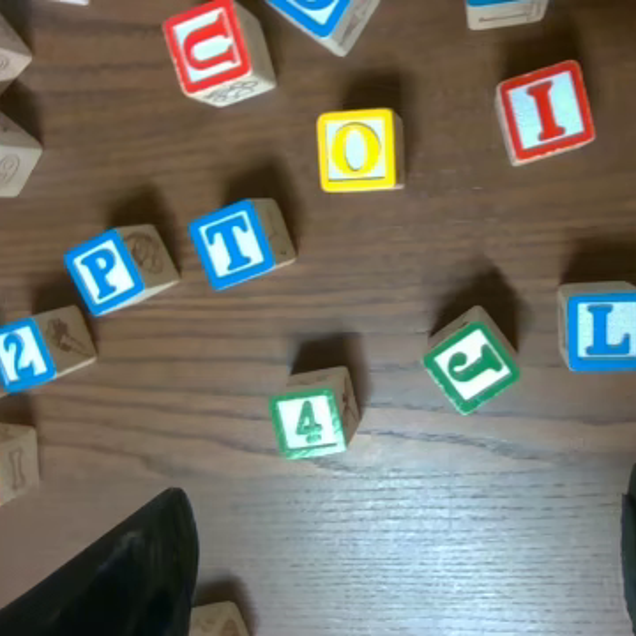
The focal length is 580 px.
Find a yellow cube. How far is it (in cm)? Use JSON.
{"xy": [357, 133], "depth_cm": 22.0}
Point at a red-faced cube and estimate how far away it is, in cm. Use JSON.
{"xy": [543, 106], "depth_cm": 20.8}
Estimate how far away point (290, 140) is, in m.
0.254
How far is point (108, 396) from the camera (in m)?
0.293
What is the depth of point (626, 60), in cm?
22.8
